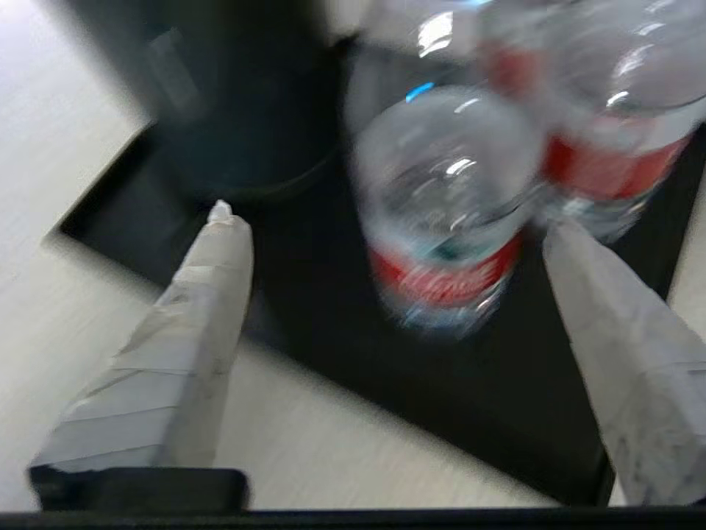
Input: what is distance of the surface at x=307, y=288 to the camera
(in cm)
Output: Around 26.5cm
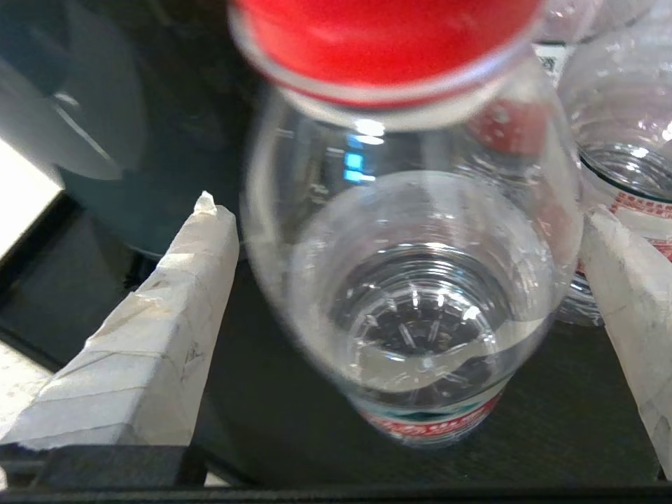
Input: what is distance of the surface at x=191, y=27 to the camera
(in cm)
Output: Around 14.6cm
